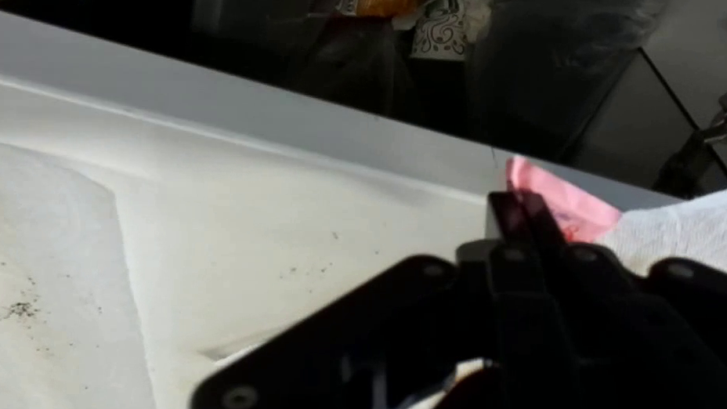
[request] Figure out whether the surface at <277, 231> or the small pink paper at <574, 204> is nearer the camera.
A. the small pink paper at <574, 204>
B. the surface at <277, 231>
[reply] A. the small pink paper at <574, 204>
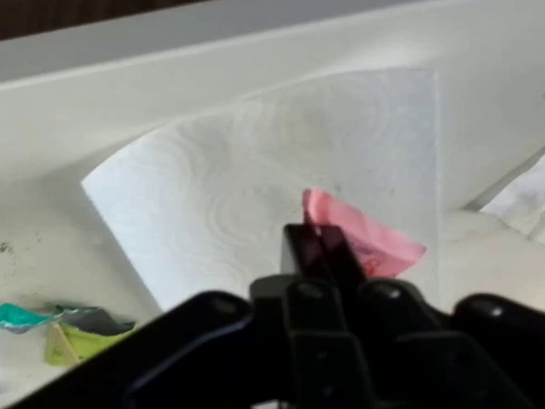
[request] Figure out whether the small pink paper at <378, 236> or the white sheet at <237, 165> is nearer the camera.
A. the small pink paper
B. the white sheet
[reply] A. the small pink paper
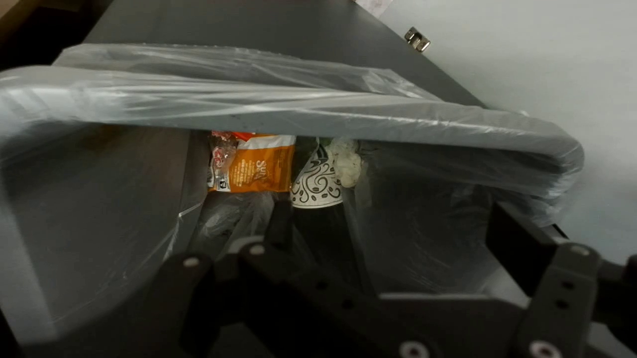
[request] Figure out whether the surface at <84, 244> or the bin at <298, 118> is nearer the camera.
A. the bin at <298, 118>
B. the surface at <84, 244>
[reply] A. the bin at <298, 118>
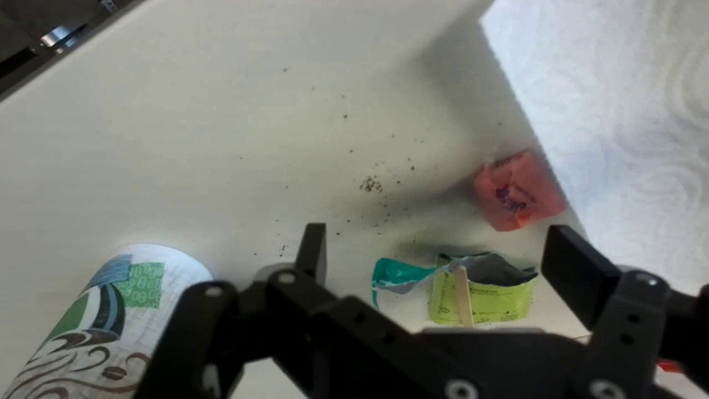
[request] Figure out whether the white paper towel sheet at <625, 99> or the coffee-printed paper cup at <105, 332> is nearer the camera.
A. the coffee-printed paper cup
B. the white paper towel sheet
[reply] B. the white paper towel sheet
